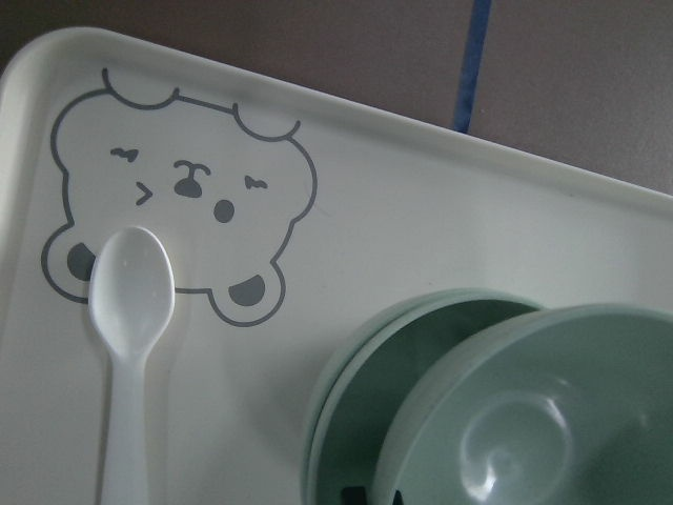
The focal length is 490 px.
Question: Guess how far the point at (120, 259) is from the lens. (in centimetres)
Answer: 20.2 centimetres

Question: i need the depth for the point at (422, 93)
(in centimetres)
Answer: 24.6 centimetres

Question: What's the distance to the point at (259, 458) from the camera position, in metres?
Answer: 0.229 metres

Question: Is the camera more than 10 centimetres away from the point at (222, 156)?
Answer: yes

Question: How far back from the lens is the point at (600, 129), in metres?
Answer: 0.276 metres

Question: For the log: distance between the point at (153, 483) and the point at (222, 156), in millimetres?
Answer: 149 millimetres

